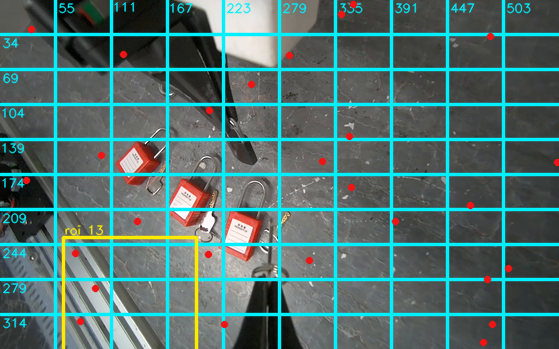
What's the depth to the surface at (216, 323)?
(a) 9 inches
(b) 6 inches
a
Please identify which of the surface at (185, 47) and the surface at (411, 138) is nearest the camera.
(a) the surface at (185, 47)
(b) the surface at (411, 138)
a
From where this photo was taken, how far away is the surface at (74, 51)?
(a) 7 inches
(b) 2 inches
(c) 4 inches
c
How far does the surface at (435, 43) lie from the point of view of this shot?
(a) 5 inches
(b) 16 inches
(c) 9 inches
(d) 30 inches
c
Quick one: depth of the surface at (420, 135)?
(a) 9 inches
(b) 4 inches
a
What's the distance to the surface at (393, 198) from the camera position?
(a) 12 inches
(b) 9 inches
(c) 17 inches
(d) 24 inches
b
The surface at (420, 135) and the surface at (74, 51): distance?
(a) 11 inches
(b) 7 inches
a
